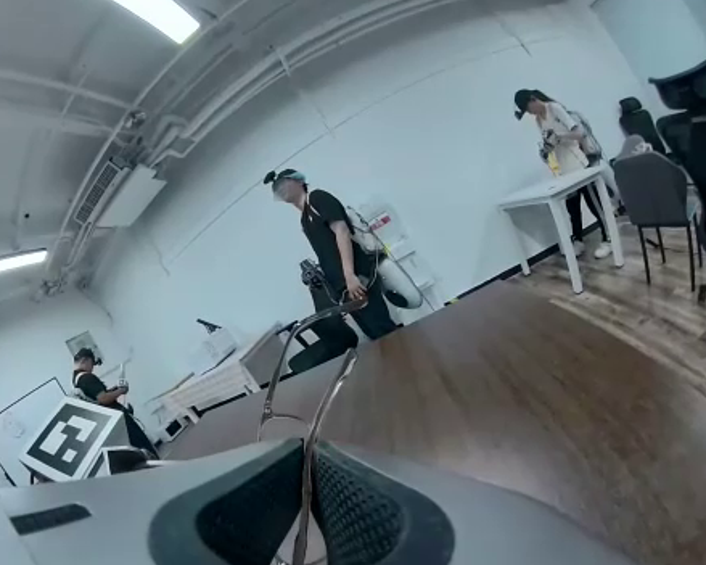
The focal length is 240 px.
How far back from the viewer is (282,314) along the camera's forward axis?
8.332 feet

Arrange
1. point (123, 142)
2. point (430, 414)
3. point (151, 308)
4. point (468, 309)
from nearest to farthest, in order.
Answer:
point (430, 414) < point (468, 309) < point (123, 142) < point (151, 308)

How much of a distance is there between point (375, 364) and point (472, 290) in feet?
6.796

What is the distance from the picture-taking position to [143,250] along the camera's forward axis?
8.587ft

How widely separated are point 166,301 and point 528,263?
13.957 ft

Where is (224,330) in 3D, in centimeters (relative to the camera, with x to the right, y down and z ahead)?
(-127.8, 45.8, 217.7)

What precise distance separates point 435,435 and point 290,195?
1.512 meters

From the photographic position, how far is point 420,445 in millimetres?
290

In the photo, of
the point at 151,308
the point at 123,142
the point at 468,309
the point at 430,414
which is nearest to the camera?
the point at 430,414

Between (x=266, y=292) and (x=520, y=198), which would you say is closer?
(x=520, y=198)

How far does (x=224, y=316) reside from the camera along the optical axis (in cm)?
262.2

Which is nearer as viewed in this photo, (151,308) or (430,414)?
(430,414)

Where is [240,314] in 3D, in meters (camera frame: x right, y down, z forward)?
(-1.290, 0.347, 2.592)

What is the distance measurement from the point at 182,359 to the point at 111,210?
2169 millimetres

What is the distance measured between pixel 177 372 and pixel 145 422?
1.130 meters

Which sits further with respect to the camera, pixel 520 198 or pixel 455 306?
pixel 520 198

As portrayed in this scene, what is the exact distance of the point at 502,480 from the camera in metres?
0.191

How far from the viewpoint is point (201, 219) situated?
2478 millimetres

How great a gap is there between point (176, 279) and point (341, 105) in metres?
2.738

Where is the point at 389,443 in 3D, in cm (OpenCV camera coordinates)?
(6.3, 23.5, 31.6)

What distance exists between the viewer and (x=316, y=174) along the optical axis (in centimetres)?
230.8

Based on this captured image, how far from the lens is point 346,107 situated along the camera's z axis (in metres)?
2.188

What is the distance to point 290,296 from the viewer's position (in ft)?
8.217
